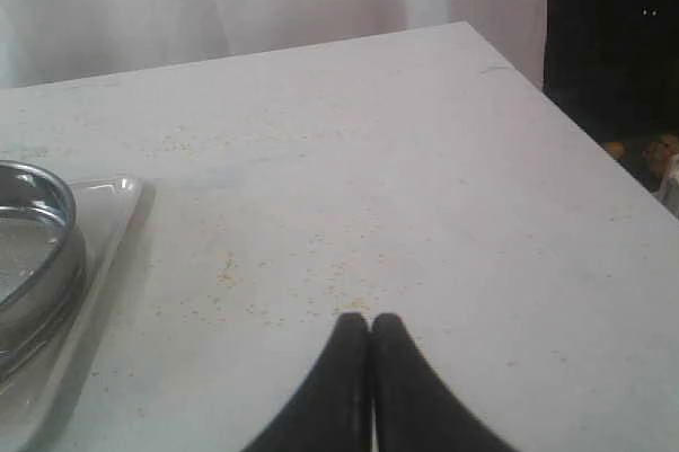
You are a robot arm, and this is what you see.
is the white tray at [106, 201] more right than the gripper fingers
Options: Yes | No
No
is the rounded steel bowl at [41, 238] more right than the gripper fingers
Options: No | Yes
No
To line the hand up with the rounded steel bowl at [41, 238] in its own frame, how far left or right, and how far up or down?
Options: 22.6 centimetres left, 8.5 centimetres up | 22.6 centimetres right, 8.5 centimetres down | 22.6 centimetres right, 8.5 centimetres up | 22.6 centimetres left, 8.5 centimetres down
22.6 centimetres left, 8.5 centimetres down
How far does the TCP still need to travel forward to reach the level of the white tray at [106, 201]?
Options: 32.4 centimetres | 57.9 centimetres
32.4 centimetres
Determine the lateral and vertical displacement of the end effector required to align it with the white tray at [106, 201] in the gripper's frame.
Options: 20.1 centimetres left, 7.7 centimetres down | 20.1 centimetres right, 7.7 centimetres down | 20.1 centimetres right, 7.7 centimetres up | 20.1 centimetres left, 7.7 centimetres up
20.1 centimetres left, 7.7 centimetres down
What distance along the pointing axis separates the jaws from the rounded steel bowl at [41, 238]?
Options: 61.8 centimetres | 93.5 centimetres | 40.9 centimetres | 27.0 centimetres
27.0 centimetres
